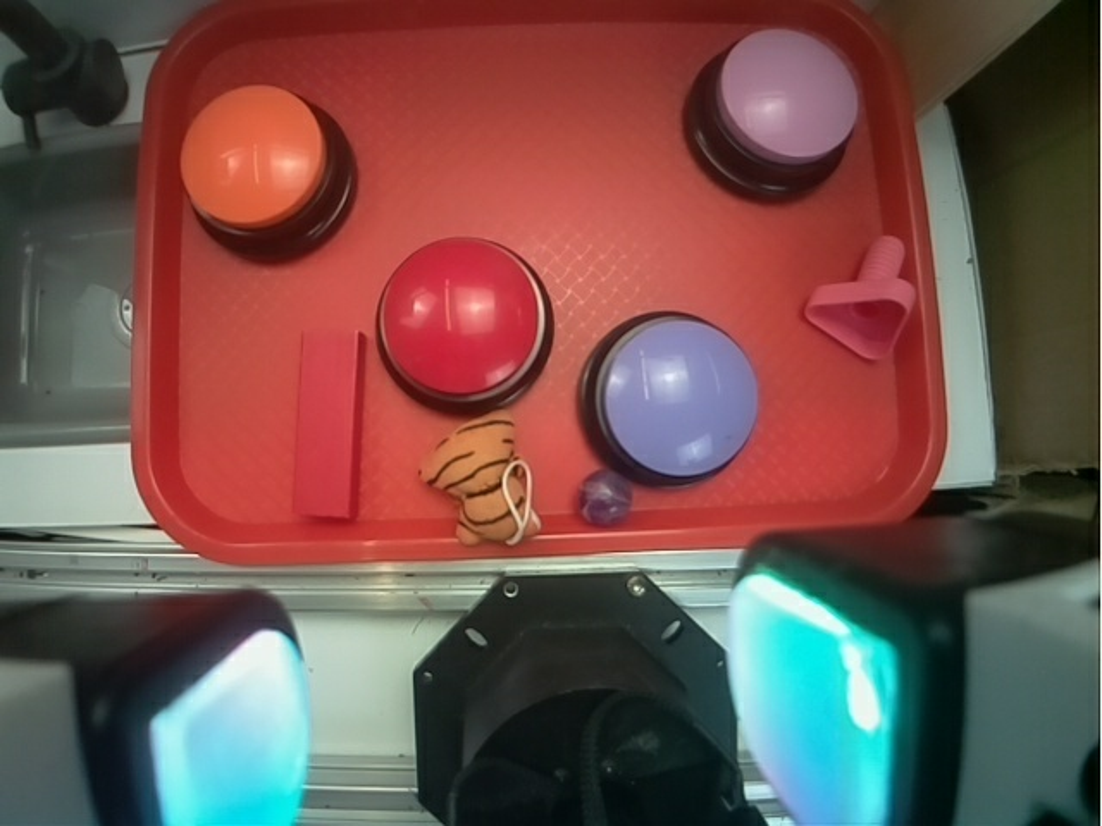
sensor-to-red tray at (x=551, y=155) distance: 292 mm
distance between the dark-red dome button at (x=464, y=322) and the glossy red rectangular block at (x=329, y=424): 82 mm
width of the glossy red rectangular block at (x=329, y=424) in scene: 29 mm
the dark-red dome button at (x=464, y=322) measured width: 77 mm
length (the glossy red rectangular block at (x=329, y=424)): 88 mm
